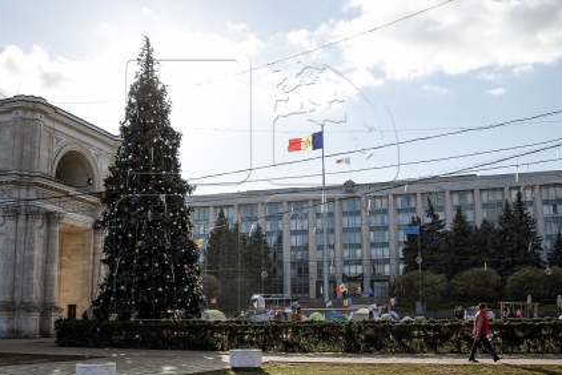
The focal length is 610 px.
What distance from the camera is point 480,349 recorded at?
23088mm

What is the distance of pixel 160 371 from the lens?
17102 millimetres

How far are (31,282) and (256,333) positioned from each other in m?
19.3

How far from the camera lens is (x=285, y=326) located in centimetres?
2419

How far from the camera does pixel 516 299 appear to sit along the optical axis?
70.3 meters

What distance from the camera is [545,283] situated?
68433 millimetres

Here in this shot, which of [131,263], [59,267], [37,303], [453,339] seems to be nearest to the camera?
[453,339]

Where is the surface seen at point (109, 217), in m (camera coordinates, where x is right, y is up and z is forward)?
(-8.75, -1.53, 30.64)

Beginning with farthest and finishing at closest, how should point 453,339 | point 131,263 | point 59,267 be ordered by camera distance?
point 59,267, point 131,263, point 453,339

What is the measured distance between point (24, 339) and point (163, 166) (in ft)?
46.0

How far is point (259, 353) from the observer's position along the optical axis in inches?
690

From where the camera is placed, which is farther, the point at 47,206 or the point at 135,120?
the point at 47,206

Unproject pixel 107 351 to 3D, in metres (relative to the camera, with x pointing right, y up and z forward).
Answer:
(-7.28, -6.88, 25.09)

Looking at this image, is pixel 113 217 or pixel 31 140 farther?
pixel 31 140

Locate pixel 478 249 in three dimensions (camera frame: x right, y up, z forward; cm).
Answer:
(2502, -787, 7810)

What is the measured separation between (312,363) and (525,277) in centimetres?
5670

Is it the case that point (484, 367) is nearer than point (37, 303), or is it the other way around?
point (484, 367)

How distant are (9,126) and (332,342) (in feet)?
88.2

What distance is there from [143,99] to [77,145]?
13.9 m

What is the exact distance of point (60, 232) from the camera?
149 ft

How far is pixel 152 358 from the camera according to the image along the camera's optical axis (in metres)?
21.7

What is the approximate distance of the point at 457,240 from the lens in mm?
79323

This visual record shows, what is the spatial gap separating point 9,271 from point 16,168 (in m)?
6.54
